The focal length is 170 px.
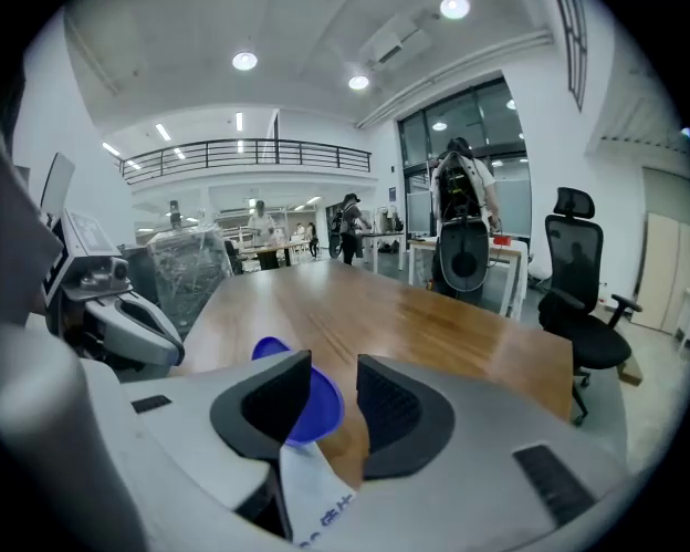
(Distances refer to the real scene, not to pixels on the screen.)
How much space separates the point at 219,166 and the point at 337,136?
3807mm

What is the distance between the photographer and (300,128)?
161.34 inches

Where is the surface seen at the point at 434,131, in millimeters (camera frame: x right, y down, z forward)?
(2488, -3936, 3443)

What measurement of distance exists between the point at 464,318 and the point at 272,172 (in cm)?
498.7

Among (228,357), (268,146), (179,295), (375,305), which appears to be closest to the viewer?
(228,357)

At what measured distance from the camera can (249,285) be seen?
0.596 metres

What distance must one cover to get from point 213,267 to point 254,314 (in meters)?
0.975

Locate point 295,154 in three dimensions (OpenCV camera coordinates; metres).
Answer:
(-1.433, -3.638, 4.216)

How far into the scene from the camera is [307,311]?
1.297 feet

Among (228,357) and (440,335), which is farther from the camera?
(440,335)

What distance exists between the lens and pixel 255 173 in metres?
3.630

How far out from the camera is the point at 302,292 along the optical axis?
0.514 m

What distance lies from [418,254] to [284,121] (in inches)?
223.28

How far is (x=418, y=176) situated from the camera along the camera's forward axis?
14.498ft

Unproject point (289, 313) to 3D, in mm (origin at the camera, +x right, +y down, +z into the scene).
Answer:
(-133, 91, 385)

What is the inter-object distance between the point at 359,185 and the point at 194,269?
212.42 inches

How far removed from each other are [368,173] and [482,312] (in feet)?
19.646

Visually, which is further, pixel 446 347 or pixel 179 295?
pixel 179 295

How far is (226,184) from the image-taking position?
11.046ft

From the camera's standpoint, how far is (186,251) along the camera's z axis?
0.836 meters

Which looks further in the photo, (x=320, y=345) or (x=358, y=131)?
(x=358, y=131)

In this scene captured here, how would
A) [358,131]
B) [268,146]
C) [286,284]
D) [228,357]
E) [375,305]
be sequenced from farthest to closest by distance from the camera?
1. [358,131]
2. [268,146]
3. [286,284]
4. [375,305]
5. [228,357]

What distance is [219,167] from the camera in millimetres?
3089
